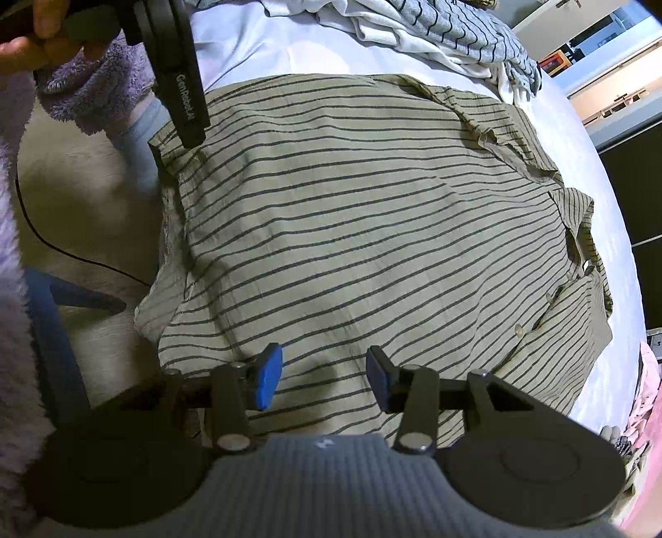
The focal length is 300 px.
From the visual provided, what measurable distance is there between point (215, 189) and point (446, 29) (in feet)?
1.212

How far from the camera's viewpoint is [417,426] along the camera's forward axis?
6.1 cm

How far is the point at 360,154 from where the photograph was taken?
0.835 ft

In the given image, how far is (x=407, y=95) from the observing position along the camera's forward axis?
0.988ft

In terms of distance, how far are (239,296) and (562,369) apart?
0.406 m

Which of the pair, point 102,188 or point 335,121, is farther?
point 102,188

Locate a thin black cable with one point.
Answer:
(62,252)

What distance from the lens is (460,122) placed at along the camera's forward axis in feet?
1.105

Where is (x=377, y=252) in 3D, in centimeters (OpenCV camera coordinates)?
(3.7, -1.8, 23.2)

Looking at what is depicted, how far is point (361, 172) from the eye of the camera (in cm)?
25.0

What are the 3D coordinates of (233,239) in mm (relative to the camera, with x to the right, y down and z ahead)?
(-64, -25, 203)

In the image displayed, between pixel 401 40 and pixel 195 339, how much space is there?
0.408m

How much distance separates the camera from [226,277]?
0.196 meters

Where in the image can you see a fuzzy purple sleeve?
(95, 95)

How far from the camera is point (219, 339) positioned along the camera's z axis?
193 millimetres

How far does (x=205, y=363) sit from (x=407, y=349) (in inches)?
5.62

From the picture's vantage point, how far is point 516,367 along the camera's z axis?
269 millimetres

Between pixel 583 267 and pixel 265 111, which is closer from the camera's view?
pixel 265 111

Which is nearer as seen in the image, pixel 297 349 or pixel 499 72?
pixel 297 349
